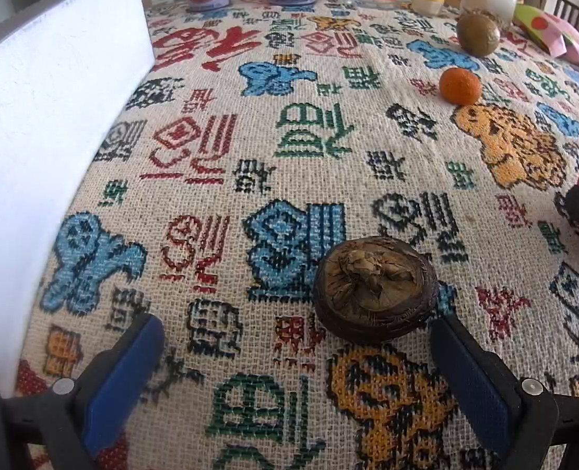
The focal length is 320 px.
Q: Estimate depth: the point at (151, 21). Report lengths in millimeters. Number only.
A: 351
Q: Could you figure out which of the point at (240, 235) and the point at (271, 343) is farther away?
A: point at (240, 235)
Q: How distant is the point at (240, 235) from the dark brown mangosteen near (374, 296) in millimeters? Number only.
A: 67
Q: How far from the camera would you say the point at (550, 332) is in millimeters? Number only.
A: 103
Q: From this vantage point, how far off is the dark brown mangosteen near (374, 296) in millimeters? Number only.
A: 96
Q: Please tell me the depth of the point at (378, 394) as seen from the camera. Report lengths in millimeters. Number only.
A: 99
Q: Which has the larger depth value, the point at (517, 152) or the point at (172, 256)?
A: point at (517, 152)
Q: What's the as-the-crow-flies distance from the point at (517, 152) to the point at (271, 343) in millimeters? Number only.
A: 193
